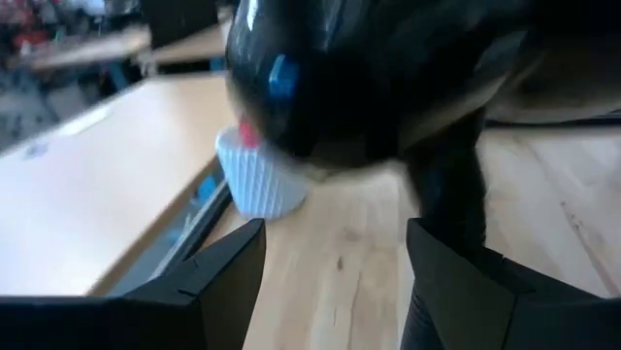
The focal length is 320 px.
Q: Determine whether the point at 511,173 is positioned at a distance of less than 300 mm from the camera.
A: No
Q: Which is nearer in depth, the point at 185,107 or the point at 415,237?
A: The point at 415,237
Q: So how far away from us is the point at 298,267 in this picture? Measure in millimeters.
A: Approx. 401 mm
